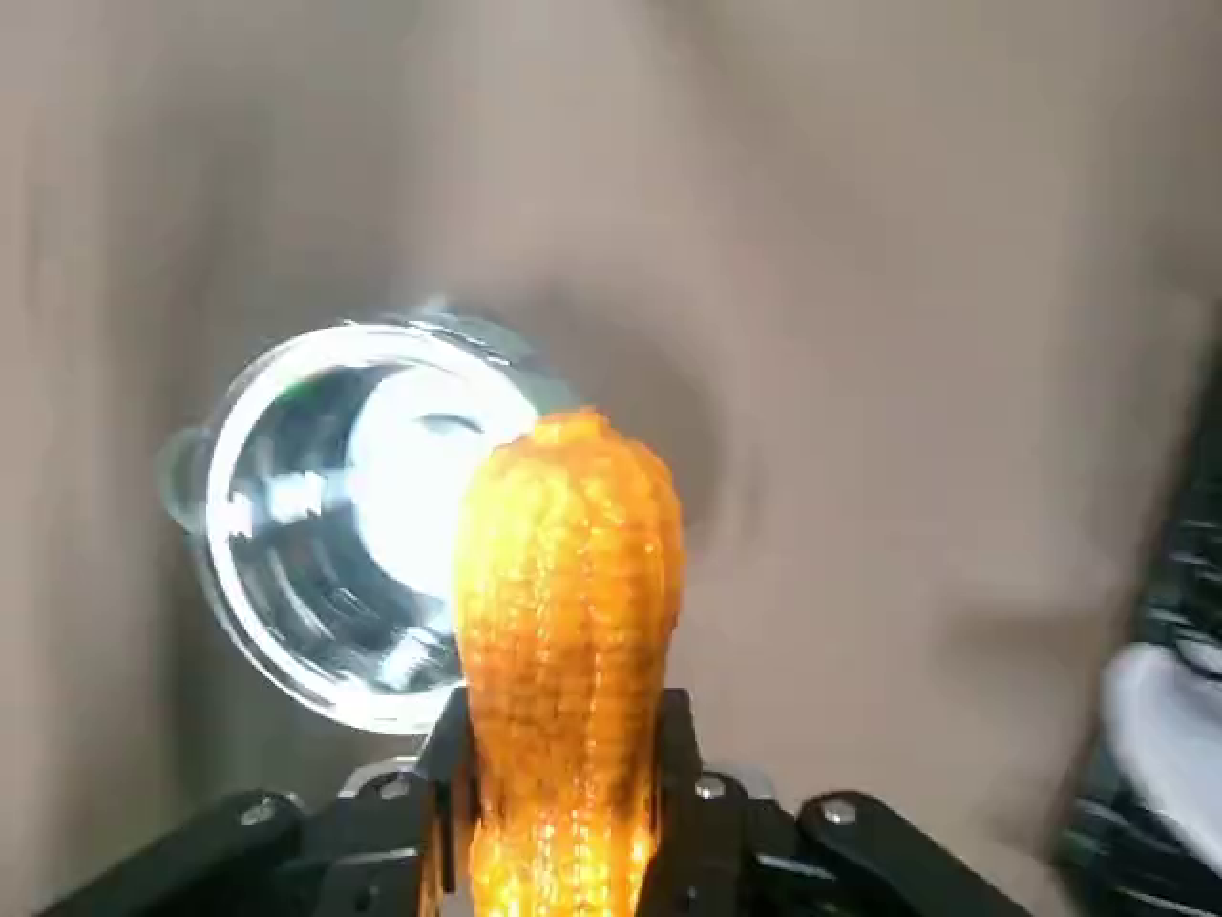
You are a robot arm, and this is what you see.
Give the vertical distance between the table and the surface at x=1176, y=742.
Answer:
6.9 cm
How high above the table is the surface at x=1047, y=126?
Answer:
0.0 cm
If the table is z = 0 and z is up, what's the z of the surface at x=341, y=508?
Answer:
7.7 cm
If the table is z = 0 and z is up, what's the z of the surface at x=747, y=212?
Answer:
0.0 cm
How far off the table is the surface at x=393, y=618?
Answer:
7.7 cm
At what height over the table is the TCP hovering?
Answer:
37.2 cm
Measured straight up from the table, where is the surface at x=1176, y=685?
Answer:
4.5 cm
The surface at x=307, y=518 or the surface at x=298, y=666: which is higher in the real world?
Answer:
the surface at x=298, y=666
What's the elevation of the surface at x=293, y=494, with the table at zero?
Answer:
9.8 cm
